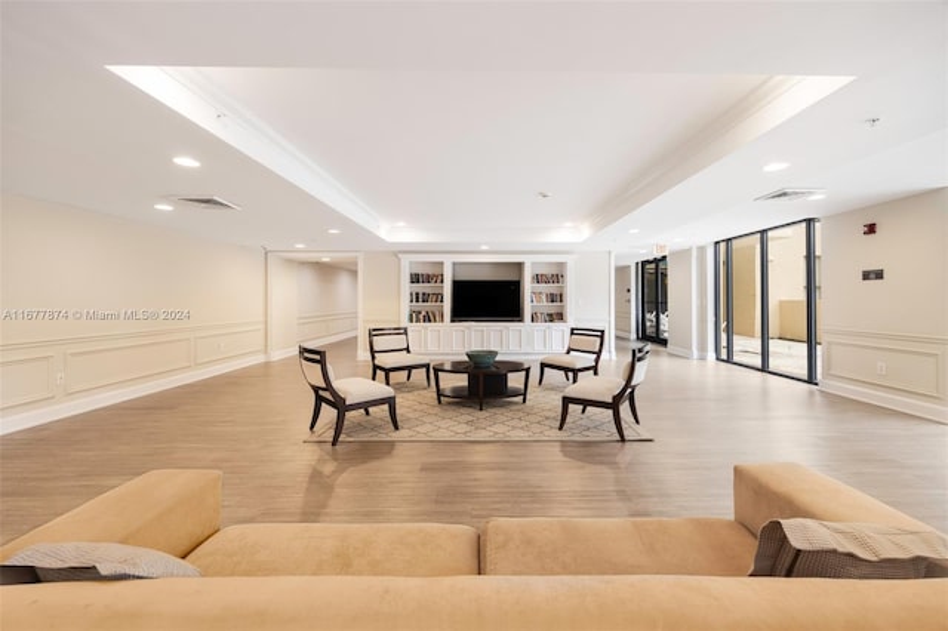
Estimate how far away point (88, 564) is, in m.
0.781
